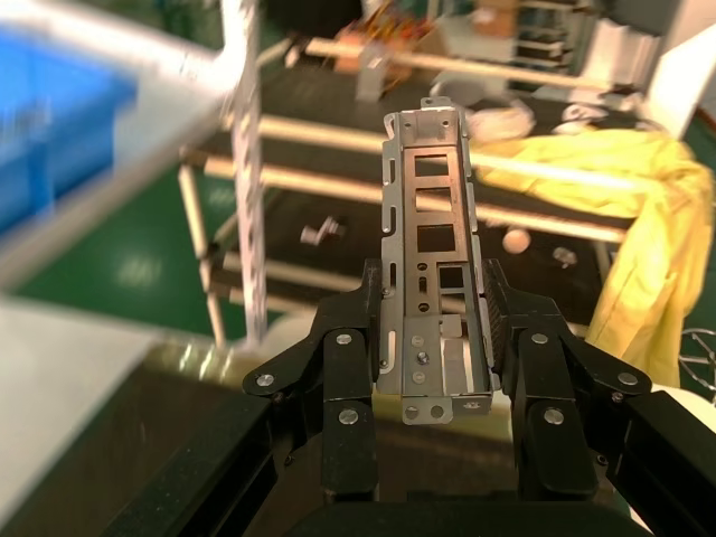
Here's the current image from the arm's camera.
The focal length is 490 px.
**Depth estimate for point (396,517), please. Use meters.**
0.069m

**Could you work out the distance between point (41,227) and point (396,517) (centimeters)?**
38.0cm

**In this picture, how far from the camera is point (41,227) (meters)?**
0.366m

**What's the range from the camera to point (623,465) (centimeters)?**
9.8cm

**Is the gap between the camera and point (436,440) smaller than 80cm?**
yep

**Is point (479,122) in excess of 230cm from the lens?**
nope

